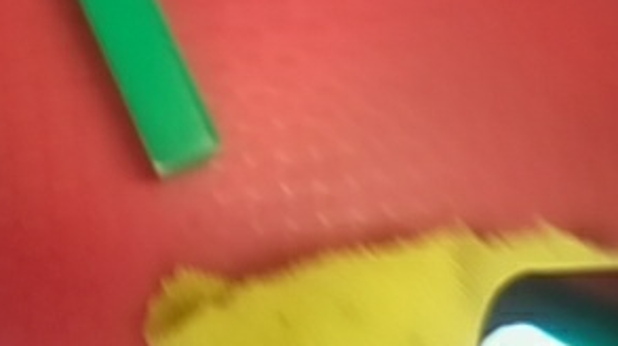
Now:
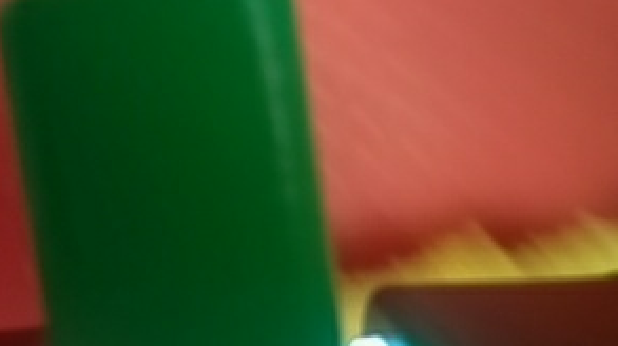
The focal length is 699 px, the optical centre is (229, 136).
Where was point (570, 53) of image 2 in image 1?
[527, 102]
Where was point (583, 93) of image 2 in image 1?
[537, 131]
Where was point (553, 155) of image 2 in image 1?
[514, 173]
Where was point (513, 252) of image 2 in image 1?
[483, 242]
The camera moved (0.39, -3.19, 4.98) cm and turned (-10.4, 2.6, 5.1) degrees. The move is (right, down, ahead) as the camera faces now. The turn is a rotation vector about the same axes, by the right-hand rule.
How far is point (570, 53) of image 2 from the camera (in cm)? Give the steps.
Same point in image 1: (527, 102)
Lens distortion: small
Corrected for the turn = (527, 102) rotated by (10.4, -2.6, -5.1) degrees = (488, -51)
Shift in y = -51 − 53 = -104 px
Pixels from centre = -51 − 136 = -187 px
Depth = (focal length × move down − pixels from centre × move ahead) ÷ shift = (699 × (-3.19) − (-187) × 4.98) ÷ (-104) = (-2229.81 − (-931.26)) ÷ (-104) = -1298.55 ÷ (-104) = 12.5 cm
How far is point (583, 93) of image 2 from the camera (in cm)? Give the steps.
Same point in image 1: (537, 131)
Lens distortion: small
Corrected for the turn = (537, 131) rotated by (10.4, -2.6, -5.1) degrees = (499, -22)
Shift in y = -22 − 93 = -115 px
Pixels from centre = -22 − 136 = -158 px
Depth = (focal length × move down − pixels from centre × move ahead) ÷ shift = (699 × (-3.19) − (-158) × 4.98) ÷ (-115) = (-2229.81 − (-786.84)) ÷ (-115) = -1442.97 ÷ (-115) = 12.5 cm
